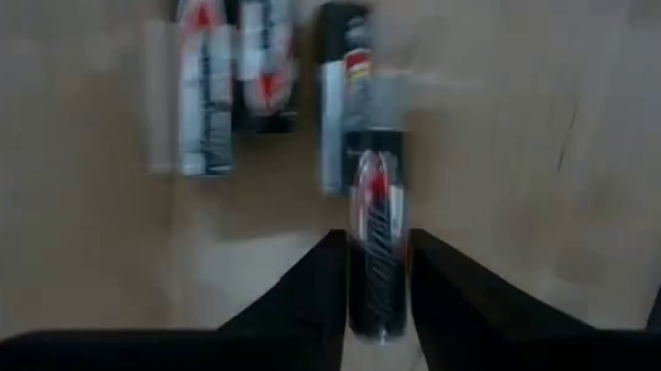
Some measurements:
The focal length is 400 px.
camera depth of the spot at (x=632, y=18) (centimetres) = 12.9
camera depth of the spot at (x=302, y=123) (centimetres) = 11.5
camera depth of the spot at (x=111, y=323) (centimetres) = 12.0
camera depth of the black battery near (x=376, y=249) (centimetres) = 9.3
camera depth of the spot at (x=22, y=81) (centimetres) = 9.8
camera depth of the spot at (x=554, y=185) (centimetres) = 14.0
